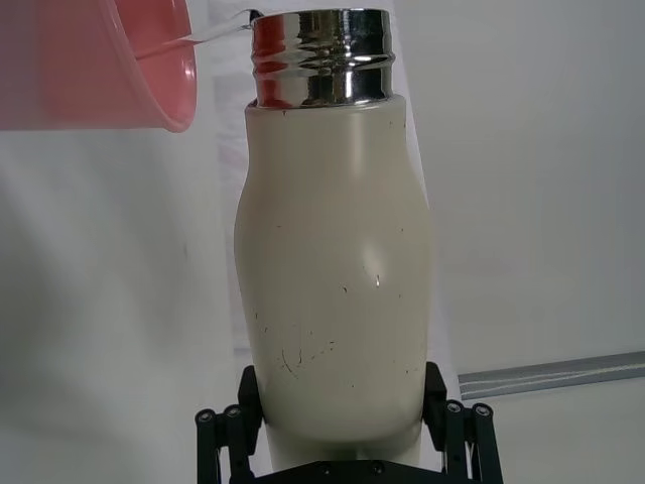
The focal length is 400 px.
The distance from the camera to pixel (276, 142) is 0.110 m.
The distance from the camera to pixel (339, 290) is 0.118 m.
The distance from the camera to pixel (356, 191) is 0.110 m.
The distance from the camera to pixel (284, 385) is 0.139 m.
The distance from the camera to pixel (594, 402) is 0.777 m.
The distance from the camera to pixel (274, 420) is 0.149 m.
